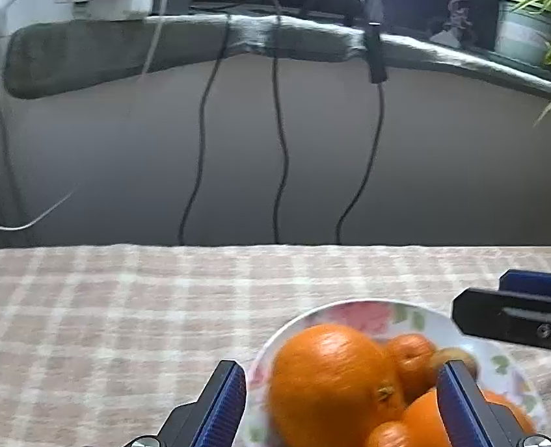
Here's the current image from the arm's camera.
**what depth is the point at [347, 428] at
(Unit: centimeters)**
15.8

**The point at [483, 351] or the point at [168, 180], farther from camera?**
point at [168, 180]

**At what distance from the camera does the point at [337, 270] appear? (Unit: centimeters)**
34.7

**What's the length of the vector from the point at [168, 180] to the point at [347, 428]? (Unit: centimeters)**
38.0

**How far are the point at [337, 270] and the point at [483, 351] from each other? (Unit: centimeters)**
14.9

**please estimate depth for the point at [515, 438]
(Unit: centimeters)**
6.8

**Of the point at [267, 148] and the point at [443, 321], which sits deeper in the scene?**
point at [267, 148]

